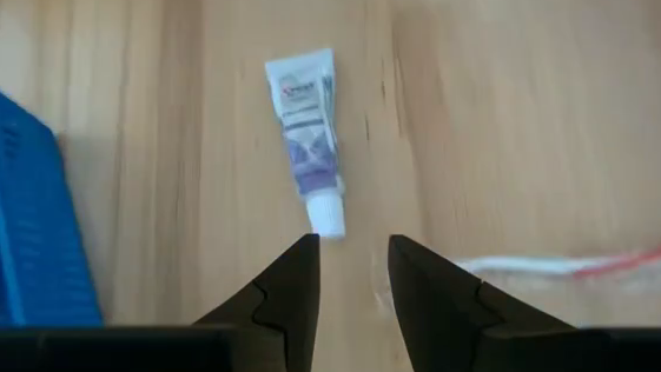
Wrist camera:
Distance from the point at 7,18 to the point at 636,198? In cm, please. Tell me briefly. Somewhere around 38.1 centimetres.
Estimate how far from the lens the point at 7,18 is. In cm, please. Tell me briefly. It's about 24.5 centimetres away.
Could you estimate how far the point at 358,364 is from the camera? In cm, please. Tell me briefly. 17.6 centimetres from the camera.
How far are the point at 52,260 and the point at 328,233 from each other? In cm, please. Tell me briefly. The distance is about 12.8 centimetres.
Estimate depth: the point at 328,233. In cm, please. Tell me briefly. 17.2 centimetres, roughly.
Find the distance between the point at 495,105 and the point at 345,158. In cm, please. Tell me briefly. They're about 8.0 centimetres apart.
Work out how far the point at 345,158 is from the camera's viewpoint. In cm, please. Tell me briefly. The camera is 19.8 centimetres from the point at 345,158.
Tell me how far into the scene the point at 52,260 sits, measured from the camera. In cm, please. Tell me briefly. Approximately 17.2 centimetres.
